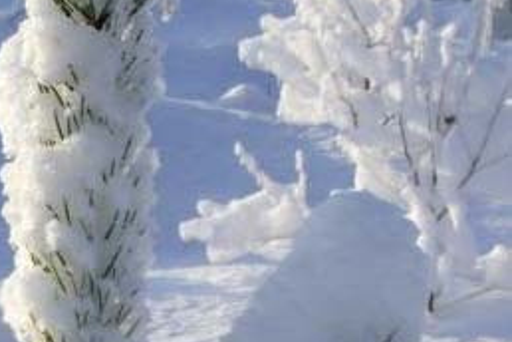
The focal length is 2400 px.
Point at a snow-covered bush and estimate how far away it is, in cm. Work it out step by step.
Location: (251, 215)
Edge pixels: (187, 241), (306, 183)
Apparent span = sqrt((306 - 187)^2 + (241 - 183)^2) = 132 px
Actual span ≈ 22.7 cm
Depth = focal length * actual span / apparent span = 2400 * 22.7 / 132 = 412.7 cm
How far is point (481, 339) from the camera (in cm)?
367.0
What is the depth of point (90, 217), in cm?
145.8
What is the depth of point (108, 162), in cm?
144.9
